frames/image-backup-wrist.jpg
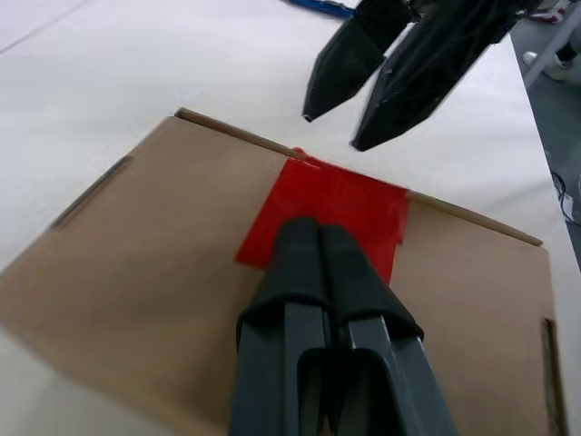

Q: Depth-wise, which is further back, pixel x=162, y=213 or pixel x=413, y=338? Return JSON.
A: {"answer": "pixel x=162, y=213"}
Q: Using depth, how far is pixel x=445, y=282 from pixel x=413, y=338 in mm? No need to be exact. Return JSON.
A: {"answer_mm": 57}
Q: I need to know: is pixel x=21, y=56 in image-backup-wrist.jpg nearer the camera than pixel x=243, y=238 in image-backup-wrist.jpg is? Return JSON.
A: {"answer": false}
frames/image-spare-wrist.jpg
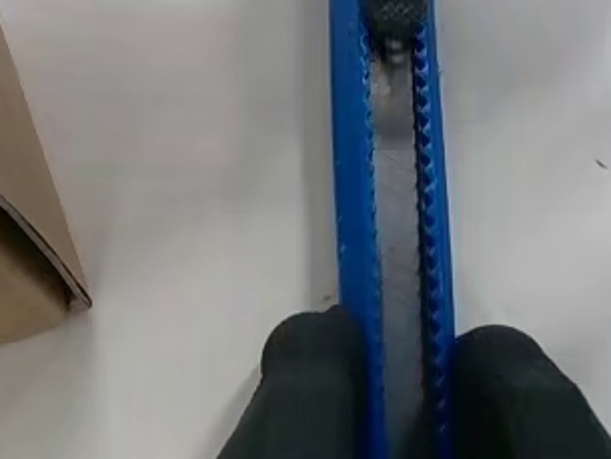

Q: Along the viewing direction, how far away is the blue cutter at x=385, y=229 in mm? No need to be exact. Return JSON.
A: {"answer_mm": 109}
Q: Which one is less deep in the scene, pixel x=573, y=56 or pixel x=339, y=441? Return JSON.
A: {"answer": "pixel x=339, y=441"}
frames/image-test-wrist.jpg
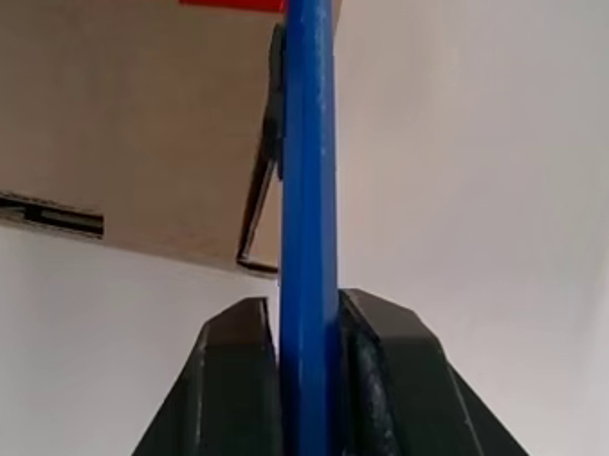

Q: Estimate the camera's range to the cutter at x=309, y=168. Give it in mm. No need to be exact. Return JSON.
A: {"answer_mm": 87}
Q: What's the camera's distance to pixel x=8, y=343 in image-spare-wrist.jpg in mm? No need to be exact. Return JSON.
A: {"answer_mm": 107}
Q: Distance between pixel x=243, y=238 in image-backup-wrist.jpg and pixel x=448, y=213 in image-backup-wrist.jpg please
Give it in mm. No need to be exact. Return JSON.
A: {"answer_mm": 73}
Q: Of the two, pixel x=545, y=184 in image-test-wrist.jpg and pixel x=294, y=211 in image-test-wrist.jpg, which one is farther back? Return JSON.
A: {"answer": "pixel x=545, y=184 in image-test-wrist.jpg"}
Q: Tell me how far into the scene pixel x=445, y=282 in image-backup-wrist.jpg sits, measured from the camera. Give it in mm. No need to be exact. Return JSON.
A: {"answer_mm": 111}
